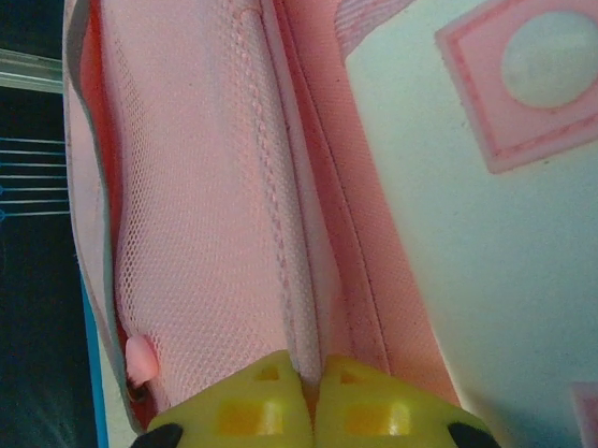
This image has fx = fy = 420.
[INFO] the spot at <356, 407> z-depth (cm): 7
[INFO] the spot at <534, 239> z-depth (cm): 7
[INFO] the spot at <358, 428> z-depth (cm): 7
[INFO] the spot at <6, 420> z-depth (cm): 58
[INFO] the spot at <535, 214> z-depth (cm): 7
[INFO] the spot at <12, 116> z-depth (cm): 62
